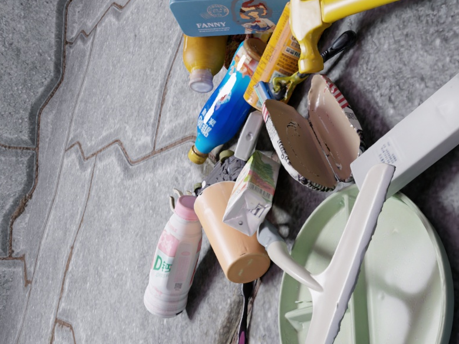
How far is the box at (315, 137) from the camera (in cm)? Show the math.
Edge pixels: (309, 92), (353, 182)
True size ≈ 11.1 cm
Apparent size = √((353 − 309)² + (182 − 92)²) = 100 px
Focal length ≈ 540 px
Depth = focal length × true size ÷ apparent size = 540 × 11.1 ÷ 100 = 59.9 cm
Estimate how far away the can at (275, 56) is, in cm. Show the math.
Edge pixels: (290, 3), (244, 100)
True size ≈ 13.9 cm
Apparent size = √((290 − 244)² + (100 − 3)²) = 107 px
Depth = focal length × true size ÷ apparent size = 540 × 13.9 ÷ 107 = 70.1 cm
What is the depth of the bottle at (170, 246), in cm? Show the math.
Edge pixels: (192, 195), (160, 317)
True size ≈ 18.8 cm
Apparent size = √((192 − 160)² + (317 − 195)²) = 126 px
Depth = focal length × true size ÷ apparent size = 540 × 18.8 ÷ 126 = 80.6 cm
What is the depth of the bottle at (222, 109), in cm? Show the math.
Edge pixels: (265, 42), (194, 163)
True size ≈ 21.1 cm
Apparent size = √((265 − 194)² + (163 − 42)²) = 140 px
Depth = focal length × true size ÷ apparent size = 540 × 21.1 ÷ 140 = 81.4 cm
